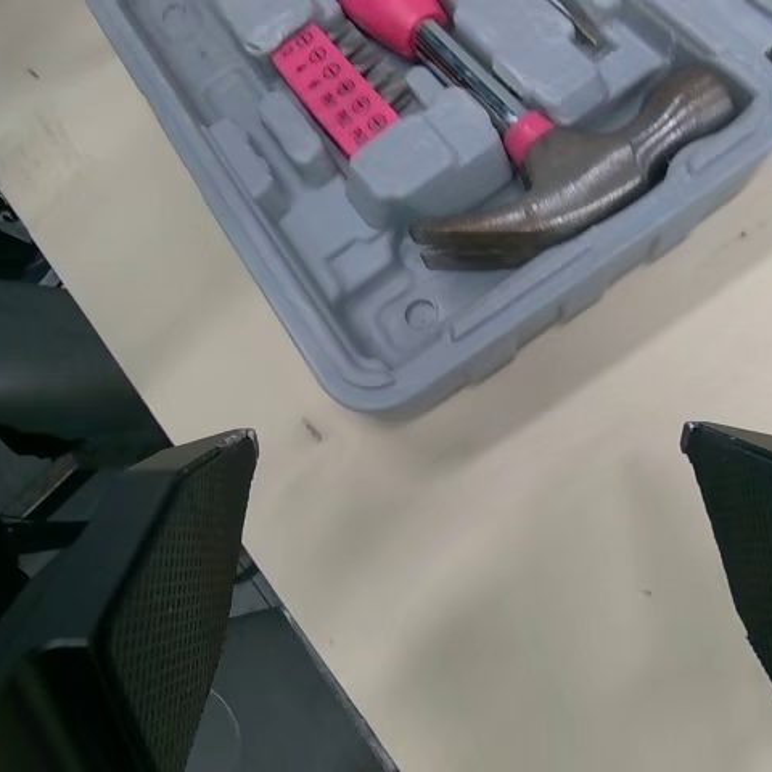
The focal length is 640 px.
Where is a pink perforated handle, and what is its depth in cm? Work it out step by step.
Position in the image: (344, 103)
Edge pixels: (307, 109), (356, 69)
Span in the image = sqrt((356 - 307)^2 + (109 - 69)^2) = 63 px
Actual span: about 1.6 cm
Depth = focal length * actual span / span in the image = 640 * 1.6 / 63 = 16.3 cm
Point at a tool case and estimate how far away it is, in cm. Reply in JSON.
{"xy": [394, 333], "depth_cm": 15.3}
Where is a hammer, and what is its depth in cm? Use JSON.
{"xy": [584, 177], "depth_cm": 14.3}
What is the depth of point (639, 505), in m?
0.13
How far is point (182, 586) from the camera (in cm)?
7.2
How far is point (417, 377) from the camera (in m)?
0.14
